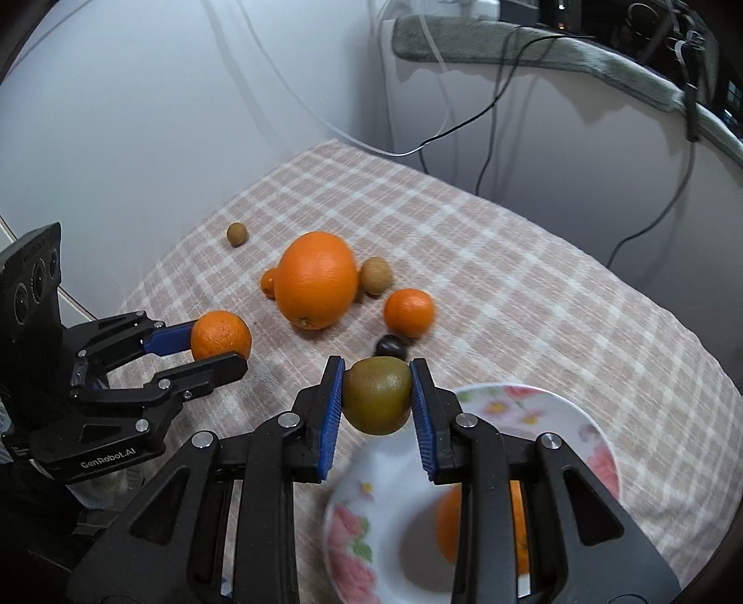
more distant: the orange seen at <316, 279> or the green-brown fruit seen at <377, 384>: The orange
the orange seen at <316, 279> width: 0.061 meters
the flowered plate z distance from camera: 0.138 meters
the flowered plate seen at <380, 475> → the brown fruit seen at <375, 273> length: 0.145 meters
